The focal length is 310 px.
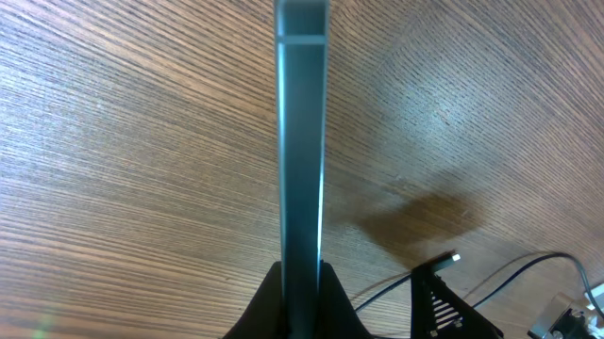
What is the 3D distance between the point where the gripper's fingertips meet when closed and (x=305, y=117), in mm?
60

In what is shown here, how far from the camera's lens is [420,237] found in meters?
0.267

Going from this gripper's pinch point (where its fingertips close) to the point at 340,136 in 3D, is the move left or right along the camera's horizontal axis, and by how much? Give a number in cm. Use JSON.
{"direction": "right", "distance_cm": 2.4}

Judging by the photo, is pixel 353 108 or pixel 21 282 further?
pixel 21 282

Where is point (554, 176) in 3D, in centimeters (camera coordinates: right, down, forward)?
(20.7, 0.5, 24.9)

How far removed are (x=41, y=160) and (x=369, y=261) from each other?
0.246 metres

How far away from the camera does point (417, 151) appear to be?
20.4 cm

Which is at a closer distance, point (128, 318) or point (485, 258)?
point (128, 318)

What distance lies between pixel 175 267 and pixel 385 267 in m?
0.185

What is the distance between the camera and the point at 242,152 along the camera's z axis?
180mm

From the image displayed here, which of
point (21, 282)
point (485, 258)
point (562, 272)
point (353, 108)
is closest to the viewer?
point (353, 108)

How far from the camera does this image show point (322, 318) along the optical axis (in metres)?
0.066

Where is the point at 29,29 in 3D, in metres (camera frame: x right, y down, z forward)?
(-0.113, -0.059, 0.126)

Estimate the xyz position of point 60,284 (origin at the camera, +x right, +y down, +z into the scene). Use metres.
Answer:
(-0.179, 0.084, 0.223)

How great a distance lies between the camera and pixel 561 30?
6.65 inches

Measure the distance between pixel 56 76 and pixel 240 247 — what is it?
15.3cm

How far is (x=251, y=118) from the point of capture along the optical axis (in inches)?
6.62

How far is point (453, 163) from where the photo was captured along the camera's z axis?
0.715ft

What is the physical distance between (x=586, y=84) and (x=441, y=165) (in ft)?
0.334

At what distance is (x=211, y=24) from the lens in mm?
137

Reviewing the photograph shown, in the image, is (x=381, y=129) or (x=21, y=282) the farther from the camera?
(x=21, y=282)

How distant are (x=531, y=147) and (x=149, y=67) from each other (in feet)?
0.839

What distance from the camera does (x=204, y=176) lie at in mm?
187

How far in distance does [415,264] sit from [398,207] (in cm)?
9.1

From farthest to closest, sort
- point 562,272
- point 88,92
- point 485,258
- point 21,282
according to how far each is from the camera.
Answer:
point 562,272
point 485,258
point 21,282
point 88,92

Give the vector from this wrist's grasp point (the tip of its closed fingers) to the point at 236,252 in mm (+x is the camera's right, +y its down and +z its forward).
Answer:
(-50, 30, 141)

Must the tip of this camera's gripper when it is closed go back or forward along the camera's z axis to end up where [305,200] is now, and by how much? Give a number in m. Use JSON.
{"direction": "back", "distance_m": 0.036}
